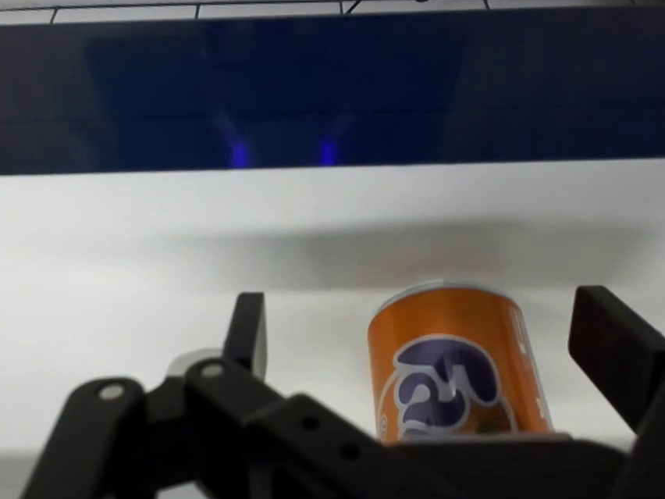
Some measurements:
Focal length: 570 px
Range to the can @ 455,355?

Looks like 186 millimeters.

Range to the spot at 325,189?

Looks like 163 millimeters.

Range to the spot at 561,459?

Looks like 91 millimeters.

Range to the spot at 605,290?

Looks like 155 millimeters.

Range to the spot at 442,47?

Looks like 186 millimeters.

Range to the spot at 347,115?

Looks like 168 millimeters.

